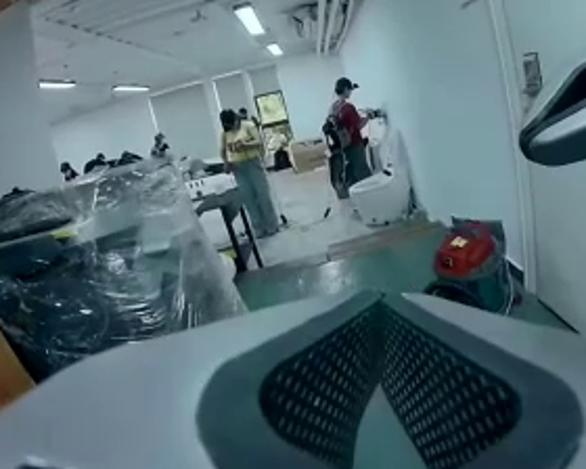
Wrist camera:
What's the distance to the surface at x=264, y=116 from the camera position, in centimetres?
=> 460.5cm
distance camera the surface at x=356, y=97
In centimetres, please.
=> 397.0cm
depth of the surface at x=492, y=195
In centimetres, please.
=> 145.8cm
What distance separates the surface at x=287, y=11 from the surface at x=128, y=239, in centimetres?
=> 409.2cm
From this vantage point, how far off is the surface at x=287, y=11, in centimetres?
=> 362.3cm
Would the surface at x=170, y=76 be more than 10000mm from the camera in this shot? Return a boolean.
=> False
